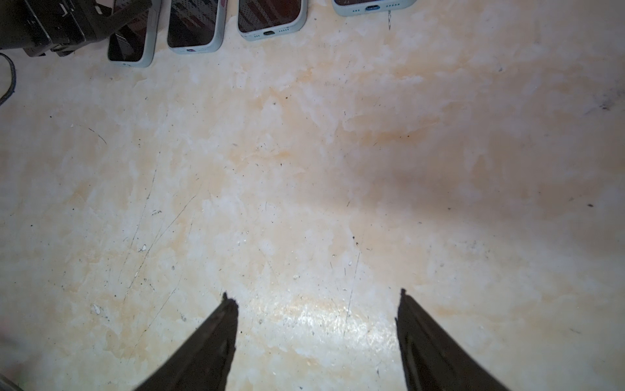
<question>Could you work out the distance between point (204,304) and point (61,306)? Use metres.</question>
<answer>Approx. 0.263 metres.</answer>
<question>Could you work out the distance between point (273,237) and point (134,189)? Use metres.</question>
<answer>Approx. 0.203 metres.</answer>
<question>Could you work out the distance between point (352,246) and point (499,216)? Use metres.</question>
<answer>Approx. 0.108 metres.</answer>
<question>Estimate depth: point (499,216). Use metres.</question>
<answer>Approx. 0.155 metres.</answer>
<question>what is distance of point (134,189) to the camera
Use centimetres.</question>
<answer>Approx. 27.3 centimetres.</answer>
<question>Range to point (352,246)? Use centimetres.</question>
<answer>Approx. 18.6 centimetres.</answer>
